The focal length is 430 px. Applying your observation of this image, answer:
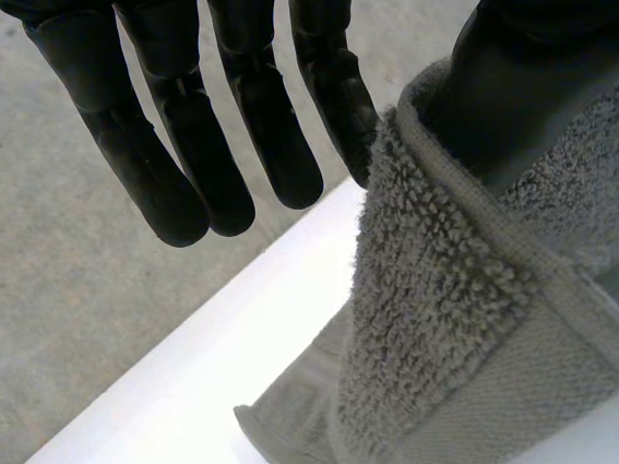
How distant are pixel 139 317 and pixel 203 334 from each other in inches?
5.49

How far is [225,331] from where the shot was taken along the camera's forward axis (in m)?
0.585

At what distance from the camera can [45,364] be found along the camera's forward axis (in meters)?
0.622

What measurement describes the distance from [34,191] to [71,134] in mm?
99

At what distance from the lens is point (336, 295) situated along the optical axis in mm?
506

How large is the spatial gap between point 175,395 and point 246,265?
0.300 metres

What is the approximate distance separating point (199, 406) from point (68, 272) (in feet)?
1.086

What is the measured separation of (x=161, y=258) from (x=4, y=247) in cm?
21.5

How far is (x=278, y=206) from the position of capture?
0.794 metres

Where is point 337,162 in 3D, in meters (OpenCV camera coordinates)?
(0.056, -0.138, 0.851)

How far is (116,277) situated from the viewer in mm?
664

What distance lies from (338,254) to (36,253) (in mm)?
438

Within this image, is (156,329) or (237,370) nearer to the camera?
(237,370)

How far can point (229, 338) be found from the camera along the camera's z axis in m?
0.553

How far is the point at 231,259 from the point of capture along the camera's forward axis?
29.69 inches

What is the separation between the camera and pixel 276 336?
0.497 m

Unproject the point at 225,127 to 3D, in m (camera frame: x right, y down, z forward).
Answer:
(-0.146, -0.181, 0.741)

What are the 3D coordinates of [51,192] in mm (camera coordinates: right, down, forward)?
(-378, -58, 618)

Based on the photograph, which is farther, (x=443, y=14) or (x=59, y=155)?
(x=443, y=14)

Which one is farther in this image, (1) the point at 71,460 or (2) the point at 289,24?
(2) the point at 289,24

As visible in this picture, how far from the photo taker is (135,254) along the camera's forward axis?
0.677m

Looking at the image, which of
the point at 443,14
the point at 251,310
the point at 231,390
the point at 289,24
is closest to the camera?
the point at 231,390

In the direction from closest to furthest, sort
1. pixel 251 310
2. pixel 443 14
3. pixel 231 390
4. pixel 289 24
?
pixel 231 390, pixel 251 310, pixel 289 24, pixel 443 14
